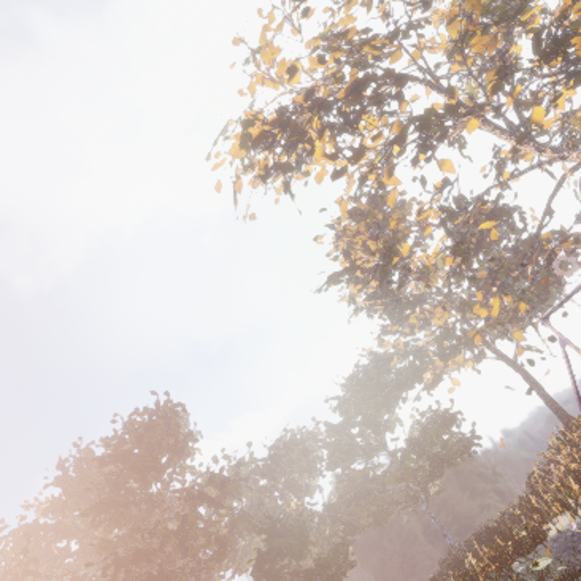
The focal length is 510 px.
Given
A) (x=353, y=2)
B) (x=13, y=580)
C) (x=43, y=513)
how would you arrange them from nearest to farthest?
(x=353, y=2), (x=13, y=580), (x=43, y=513)

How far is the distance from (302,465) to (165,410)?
62.9 feet

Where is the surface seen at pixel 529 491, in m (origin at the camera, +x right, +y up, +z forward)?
(14.29, -12.14, 33.88)

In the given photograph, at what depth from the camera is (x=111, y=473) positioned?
47.2 m

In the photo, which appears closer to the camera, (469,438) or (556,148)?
(556,148)

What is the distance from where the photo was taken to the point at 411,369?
50.9 metres

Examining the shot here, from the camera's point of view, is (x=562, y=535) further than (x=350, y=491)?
No

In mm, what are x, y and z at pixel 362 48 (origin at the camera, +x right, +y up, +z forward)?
(3452, 12199, 25350)

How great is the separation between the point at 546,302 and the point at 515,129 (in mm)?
29371

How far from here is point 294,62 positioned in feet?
86.2

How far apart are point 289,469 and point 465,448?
749 inches

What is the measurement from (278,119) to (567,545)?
825 inches

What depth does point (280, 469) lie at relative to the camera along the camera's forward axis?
58.1m

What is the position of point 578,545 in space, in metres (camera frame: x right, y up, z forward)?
(9.70, -8.67, 19.33)

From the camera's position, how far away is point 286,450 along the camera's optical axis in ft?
204

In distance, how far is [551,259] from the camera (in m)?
33.3

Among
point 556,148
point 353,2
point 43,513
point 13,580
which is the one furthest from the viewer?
point 43,513

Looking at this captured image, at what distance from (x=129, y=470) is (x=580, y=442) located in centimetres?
3595

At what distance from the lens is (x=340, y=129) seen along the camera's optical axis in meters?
24.8

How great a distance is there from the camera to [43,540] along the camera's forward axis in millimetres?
62735

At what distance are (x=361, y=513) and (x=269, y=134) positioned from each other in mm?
37260

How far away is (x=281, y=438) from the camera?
2462 inches

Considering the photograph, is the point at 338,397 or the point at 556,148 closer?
the point at 556,148
